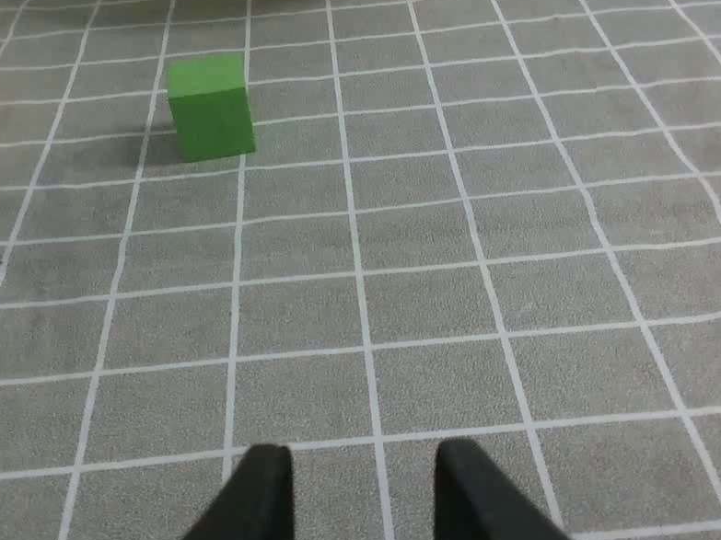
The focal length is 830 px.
A grasp on the green cube requires a jaw opening of about 0.04 m.
By my estimate, the green cube is 0.39 m from the camera.
